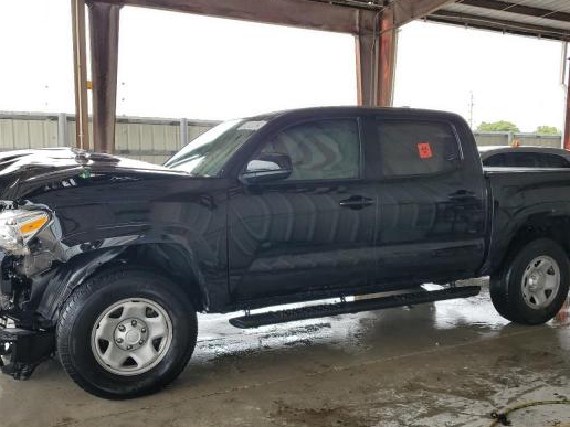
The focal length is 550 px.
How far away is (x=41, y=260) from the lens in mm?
3217

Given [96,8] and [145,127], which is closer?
[96,8]

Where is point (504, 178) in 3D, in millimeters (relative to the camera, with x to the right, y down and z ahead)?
(1847, -297, 4621)

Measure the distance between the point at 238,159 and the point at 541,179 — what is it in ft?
8.97

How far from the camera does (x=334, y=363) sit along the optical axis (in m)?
4.01

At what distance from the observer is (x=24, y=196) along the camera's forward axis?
321 centimetres

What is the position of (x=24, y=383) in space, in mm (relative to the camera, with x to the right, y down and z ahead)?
(-1724, 1129, 3656)

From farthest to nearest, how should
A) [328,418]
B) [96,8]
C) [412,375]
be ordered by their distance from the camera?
[96,8]
[412,375]
[328,418]

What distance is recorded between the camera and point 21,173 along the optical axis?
3369mm

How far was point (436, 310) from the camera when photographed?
5.53 m

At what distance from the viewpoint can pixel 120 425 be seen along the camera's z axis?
3081mm

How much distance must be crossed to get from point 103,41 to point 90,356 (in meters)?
8.35

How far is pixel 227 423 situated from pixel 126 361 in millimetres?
763

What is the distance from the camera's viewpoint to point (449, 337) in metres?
4.65

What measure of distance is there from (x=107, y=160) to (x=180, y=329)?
1319mm

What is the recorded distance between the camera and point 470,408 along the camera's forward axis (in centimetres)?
325

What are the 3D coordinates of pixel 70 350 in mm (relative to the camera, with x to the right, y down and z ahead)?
(-1245, 795, 3198)

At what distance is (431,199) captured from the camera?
4.28 meters

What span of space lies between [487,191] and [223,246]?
2.32 meters

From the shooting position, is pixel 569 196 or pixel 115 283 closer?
pixel 115 283

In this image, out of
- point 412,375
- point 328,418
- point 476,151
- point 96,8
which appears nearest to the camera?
point 328,418

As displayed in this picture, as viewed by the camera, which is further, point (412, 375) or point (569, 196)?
point (569, 196)

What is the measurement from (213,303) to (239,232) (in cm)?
50
